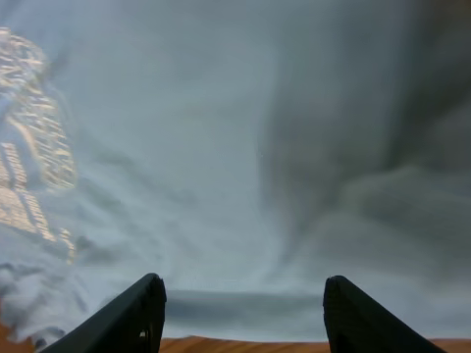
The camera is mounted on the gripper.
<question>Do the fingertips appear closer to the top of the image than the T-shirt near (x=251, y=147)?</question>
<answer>no</answer>
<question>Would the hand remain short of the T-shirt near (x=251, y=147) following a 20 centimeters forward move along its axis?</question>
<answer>no</answer>
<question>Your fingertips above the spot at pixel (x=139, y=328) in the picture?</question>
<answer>yes</answer>
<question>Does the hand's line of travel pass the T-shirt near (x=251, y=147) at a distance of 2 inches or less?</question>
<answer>yes</answer>
